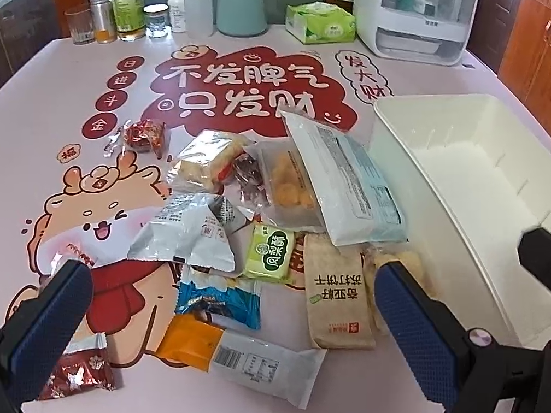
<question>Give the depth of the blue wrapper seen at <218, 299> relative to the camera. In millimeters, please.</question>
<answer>It's about 257 mm away.</answer>
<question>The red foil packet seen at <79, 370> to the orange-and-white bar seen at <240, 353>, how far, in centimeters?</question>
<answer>It comes to 13.7 cm.</answer>
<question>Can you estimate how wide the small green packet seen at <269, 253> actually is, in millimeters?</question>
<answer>41 mm wide.</answer>
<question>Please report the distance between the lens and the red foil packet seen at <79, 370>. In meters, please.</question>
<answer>Approximately 0.225 m.</answer>
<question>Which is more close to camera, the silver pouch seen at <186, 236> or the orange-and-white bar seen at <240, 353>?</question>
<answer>I'd say the orange-and-white bar.</answer>
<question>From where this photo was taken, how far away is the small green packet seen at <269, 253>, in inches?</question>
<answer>Approximately 11.9 in.</answer>
